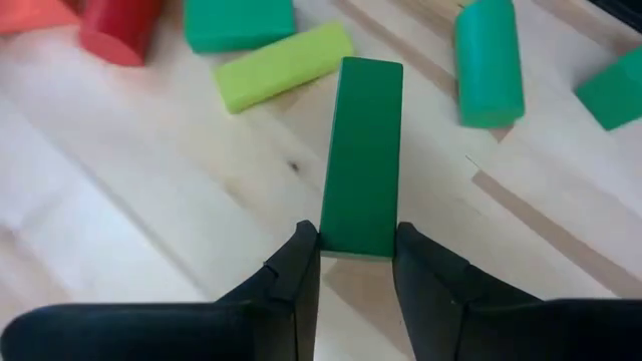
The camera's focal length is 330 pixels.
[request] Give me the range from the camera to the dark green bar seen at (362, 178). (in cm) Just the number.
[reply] 11.4
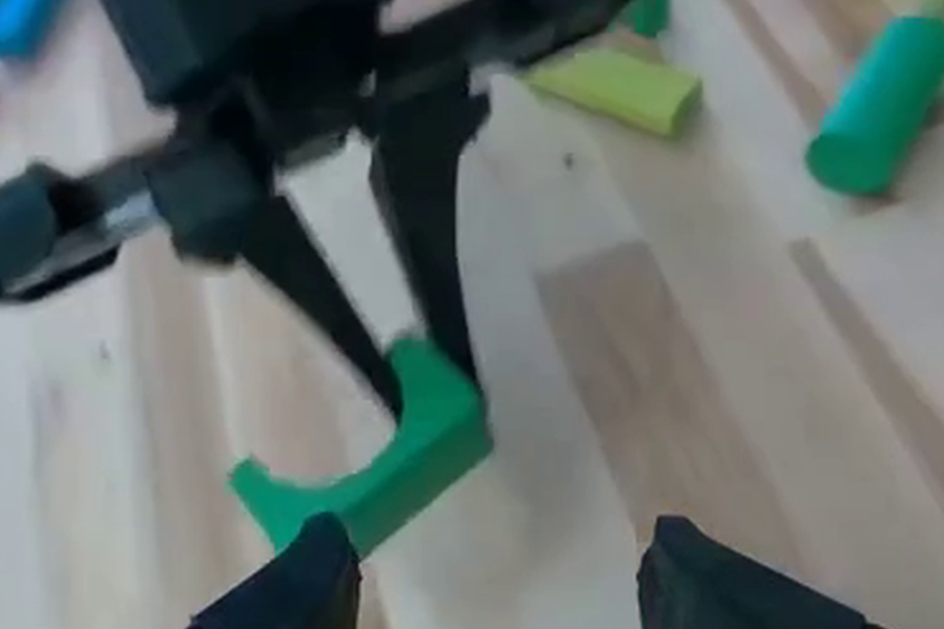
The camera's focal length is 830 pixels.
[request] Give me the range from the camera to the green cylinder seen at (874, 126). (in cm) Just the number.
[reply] 28.1
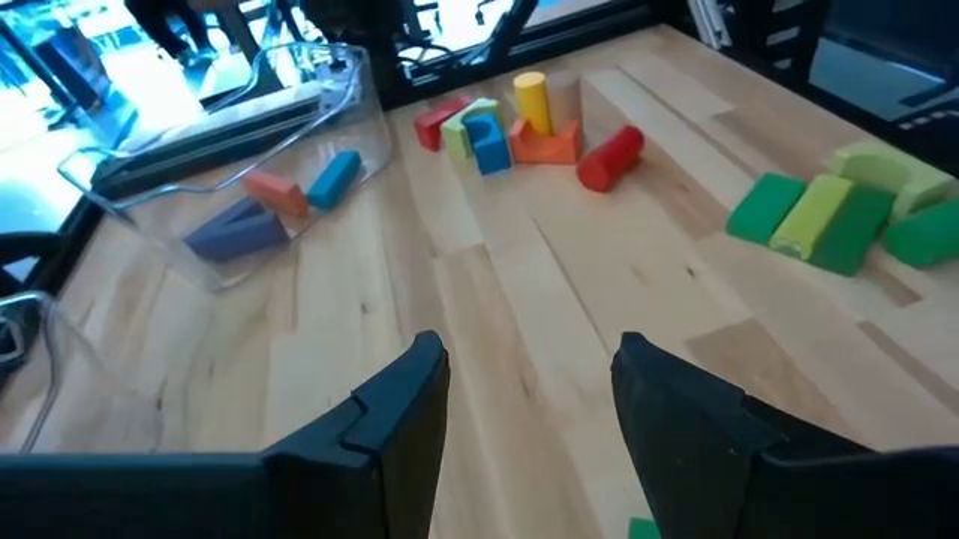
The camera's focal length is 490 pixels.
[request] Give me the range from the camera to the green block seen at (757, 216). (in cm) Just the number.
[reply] 32.8
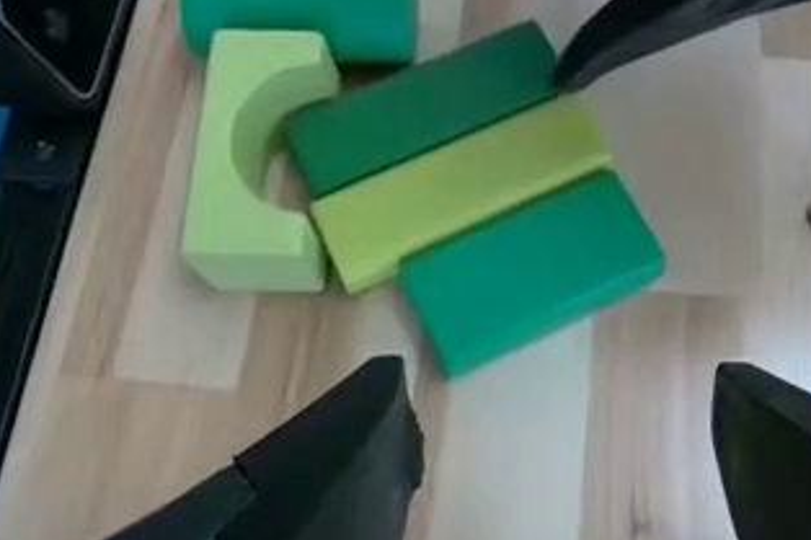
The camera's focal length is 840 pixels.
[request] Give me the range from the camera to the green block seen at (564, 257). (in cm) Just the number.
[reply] 20.6
